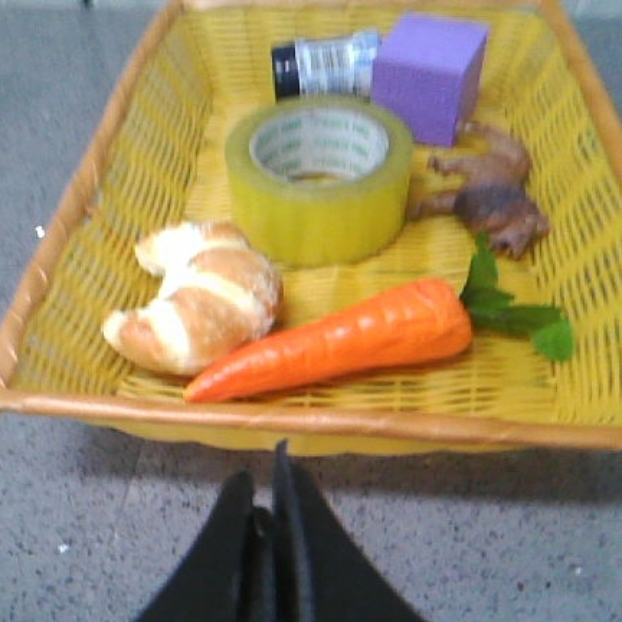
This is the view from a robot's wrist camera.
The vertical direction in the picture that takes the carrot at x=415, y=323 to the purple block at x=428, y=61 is up.
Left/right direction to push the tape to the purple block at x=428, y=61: right.
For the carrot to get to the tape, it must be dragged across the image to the left.
